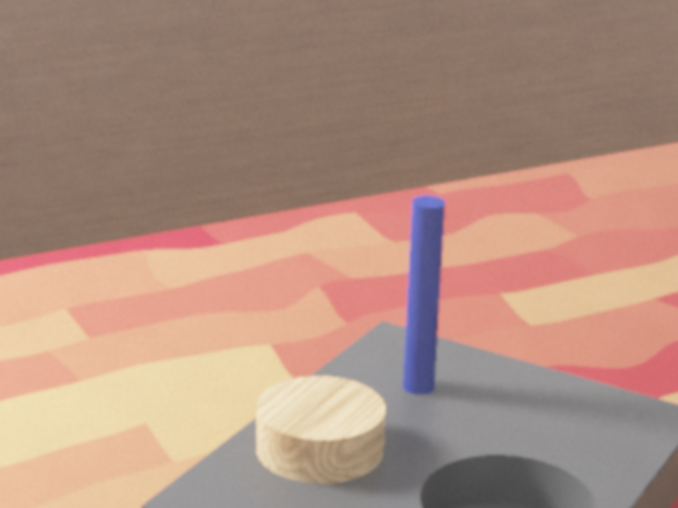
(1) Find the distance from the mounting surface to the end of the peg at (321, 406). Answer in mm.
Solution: 13mm.
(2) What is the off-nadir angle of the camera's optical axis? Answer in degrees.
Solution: 66°.
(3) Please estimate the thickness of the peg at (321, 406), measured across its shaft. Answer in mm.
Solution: 35mm.
